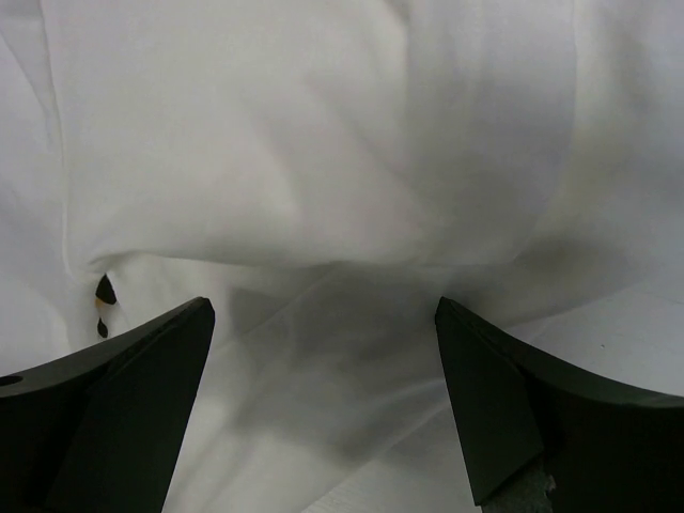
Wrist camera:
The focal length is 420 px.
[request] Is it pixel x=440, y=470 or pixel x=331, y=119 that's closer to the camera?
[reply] pixel x=331, y=119
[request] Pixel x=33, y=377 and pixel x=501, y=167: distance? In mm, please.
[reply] 128 mm
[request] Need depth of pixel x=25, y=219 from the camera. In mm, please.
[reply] 195 mm
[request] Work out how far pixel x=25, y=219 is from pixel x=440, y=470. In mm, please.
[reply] 219 mm
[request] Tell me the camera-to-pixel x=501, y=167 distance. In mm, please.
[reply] 128 mm
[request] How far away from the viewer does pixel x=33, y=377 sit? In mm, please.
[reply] 76 mm
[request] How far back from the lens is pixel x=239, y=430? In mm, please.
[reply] 191 mm
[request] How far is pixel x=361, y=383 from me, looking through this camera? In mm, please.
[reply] 168 mm
